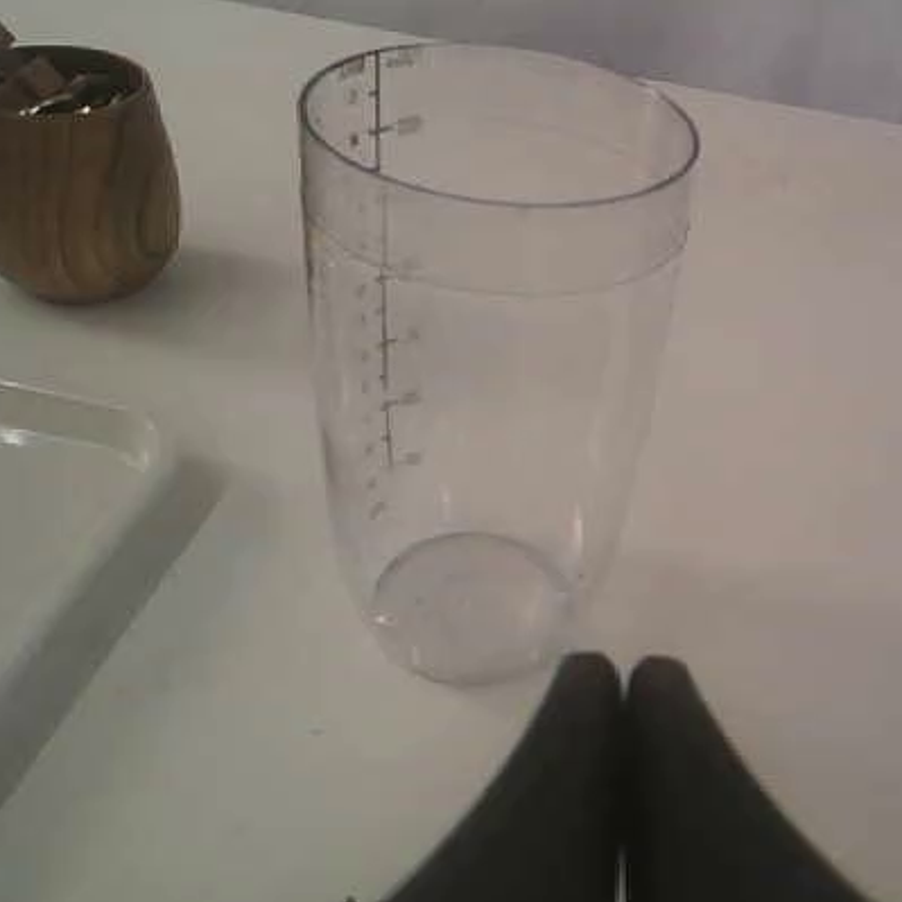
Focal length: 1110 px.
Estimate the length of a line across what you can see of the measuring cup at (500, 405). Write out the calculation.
Physical span ≈ 16.8 cm
Edges: (500, 50), (500, 681)
Span in the image = 681 − 50 = 631 px
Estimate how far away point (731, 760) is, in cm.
9.2
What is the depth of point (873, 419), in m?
0.447
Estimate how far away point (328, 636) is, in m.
0.327
